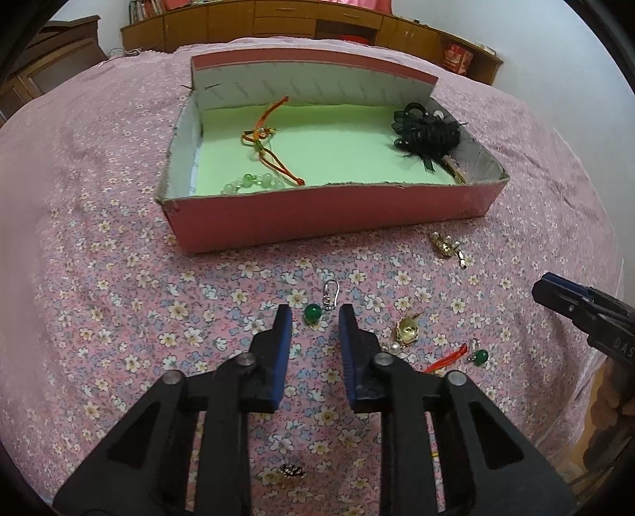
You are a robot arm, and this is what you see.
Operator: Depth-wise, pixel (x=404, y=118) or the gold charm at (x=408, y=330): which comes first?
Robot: gold charm at (x=408, y=330)
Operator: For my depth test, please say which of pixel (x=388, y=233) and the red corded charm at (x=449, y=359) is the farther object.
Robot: pixel (x=388, y=233)
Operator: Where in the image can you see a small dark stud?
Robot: (x=292, y=470)
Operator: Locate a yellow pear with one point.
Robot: no yellow pear in this image
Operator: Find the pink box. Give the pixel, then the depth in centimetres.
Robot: (x=318, y=214), 15.0 cm
